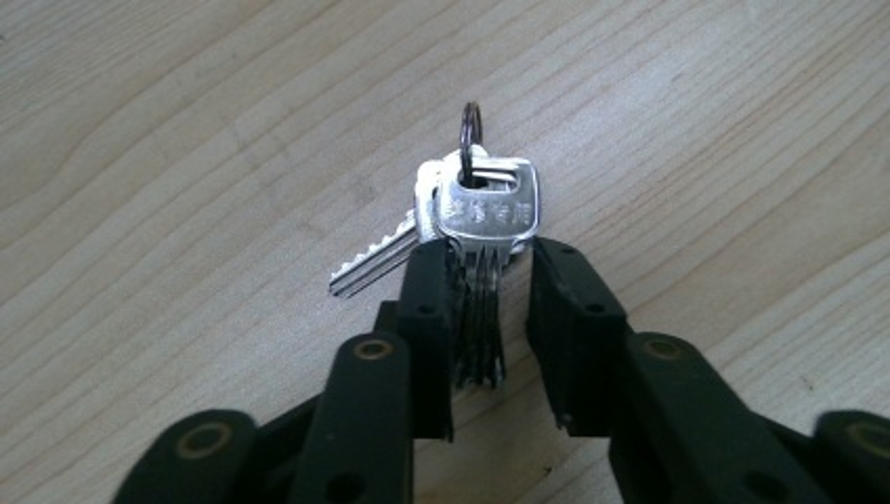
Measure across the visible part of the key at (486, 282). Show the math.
Actual span ≈ 5.0 cm
Edge pixels: (486, 156), (486, 379)
Span in pixels = 379 − 156 = 223 px
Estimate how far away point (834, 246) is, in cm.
11.0
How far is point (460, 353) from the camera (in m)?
0.09
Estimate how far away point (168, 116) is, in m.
0.12
